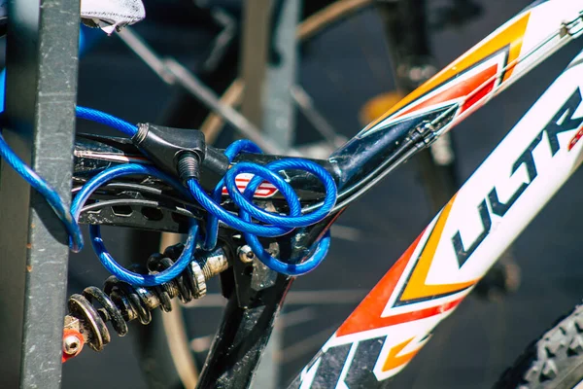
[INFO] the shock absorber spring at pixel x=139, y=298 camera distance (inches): 38.5
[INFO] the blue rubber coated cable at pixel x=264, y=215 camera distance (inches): 37.2
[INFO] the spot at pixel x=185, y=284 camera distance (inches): 39.2
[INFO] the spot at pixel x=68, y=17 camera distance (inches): 33.8
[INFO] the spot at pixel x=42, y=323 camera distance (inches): 34.2
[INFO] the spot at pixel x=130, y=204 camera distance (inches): 37.4
